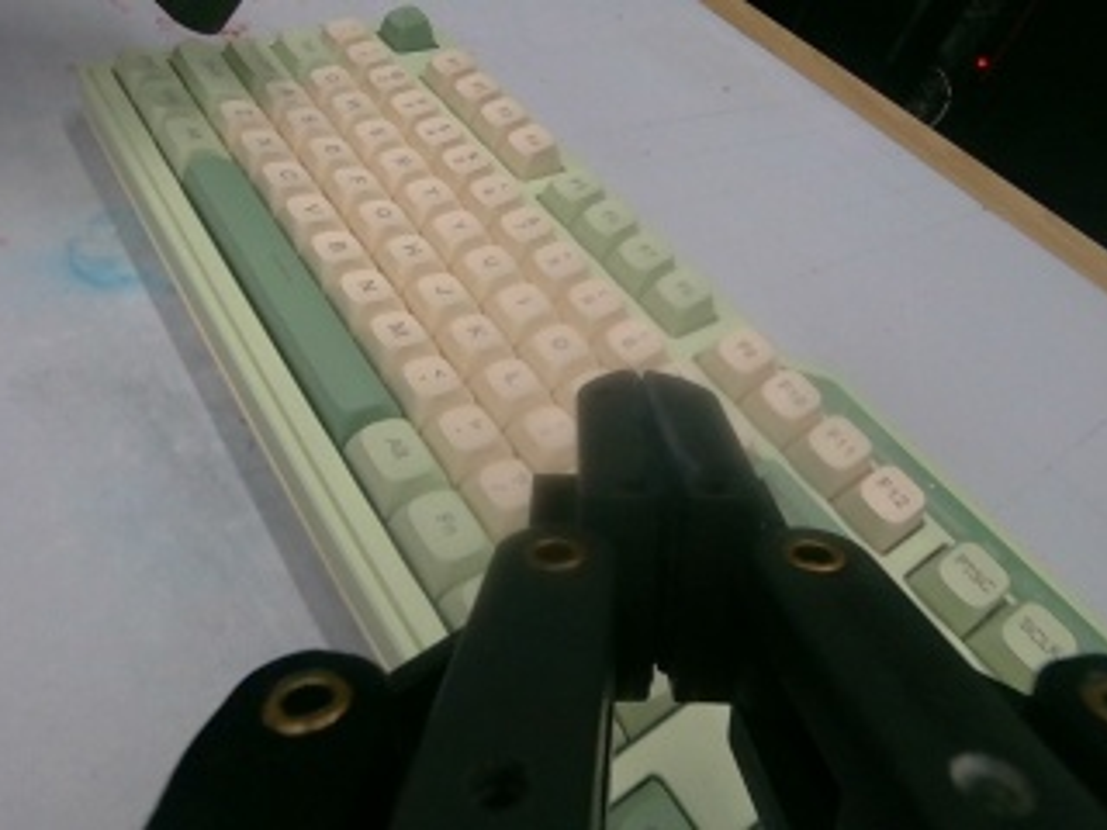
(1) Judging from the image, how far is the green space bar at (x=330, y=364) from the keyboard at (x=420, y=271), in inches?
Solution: 1.8 inches
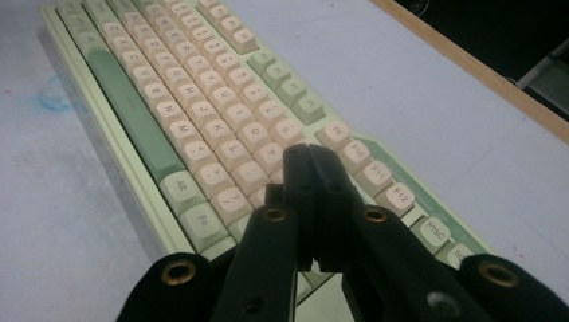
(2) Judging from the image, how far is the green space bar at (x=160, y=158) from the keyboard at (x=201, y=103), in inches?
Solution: 1.9 inches
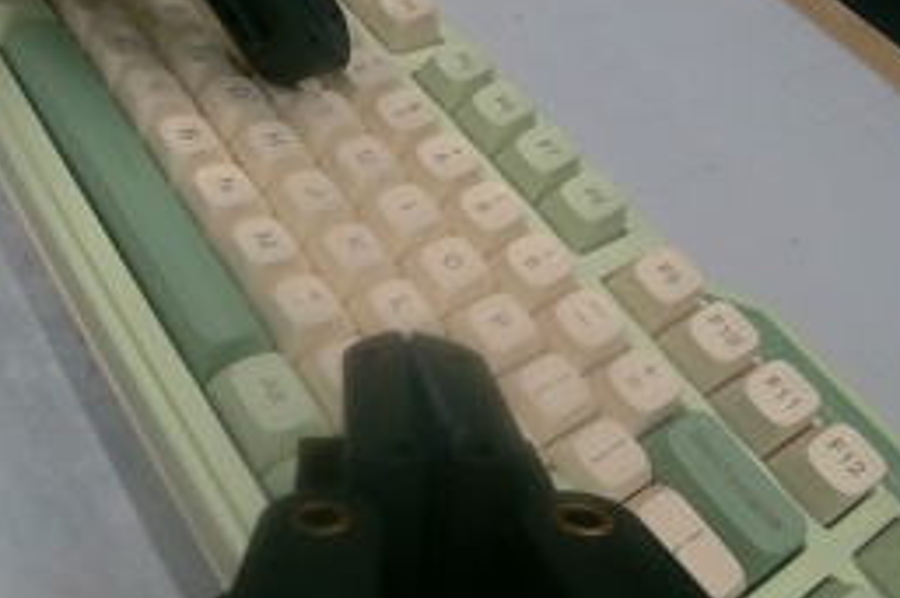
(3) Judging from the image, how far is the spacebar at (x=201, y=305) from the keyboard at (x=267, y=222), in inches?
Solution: 1.2 inches
